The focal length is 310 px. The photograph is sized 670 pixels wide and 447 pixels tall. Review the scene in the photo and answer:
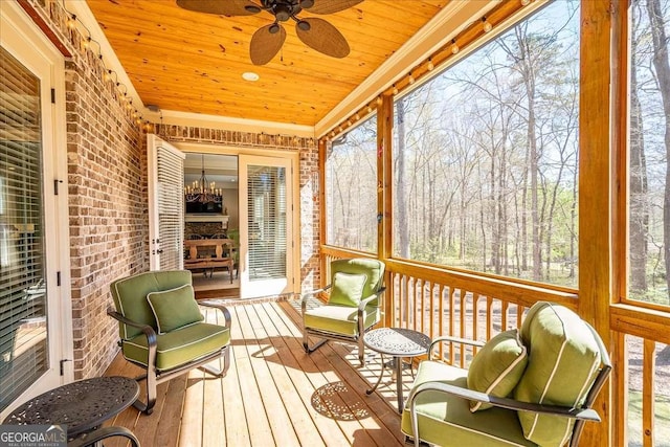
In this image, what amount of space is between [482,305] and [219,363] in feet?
7.88

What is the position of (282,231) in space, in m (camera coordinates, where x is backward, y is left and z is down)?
(-5.14, 0.89, 0.14)

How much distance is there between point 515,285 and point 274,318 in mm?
3098

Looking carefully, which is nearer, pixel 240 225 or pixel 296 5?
pixel 296 5

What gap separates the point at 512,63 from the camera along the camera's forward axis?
2.06m

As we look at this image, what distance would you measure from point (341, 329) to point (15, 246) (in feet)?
7.65

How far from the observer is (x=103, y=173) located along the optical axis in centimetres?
278

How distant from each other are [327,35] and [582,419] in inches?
91.6

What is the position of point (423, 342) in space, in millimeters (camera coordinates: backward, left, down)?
(-2129, -616, 831)

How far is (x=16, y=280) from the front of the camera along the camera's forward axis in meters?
1.80

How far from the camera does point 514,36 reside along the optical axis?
2.04 metres

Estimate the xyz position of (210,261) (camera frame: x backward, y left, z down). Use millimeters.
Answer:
(-6352, 2578, 783)

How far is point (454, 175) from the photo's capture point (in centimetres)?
254

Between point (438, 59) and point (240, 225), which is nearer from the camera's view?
point (438, 59)

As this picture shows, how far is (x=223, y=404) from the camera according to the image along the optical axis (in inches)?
88.2

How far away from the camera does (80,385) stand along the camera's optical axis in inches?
62.8

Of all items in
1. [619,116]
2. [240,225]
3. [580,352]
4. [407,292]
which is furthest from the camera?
[240,225]

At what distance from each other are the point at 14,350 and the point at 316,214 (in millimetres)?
3920

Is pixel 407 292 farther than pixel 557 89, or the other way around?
pixel 407 292

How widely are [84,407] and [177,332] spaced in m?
1.09

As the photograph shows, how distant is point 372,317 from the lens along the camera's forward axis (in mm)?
2984

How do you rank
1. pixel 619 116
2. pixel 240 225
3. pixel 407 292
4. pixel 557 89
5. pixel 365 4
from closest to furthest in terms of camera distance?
pixel 619 116
pixel 557 89
pixel 365 4
pixel 407 292
pixel 240 225

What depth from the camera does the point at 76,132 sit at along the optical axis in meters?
2.25
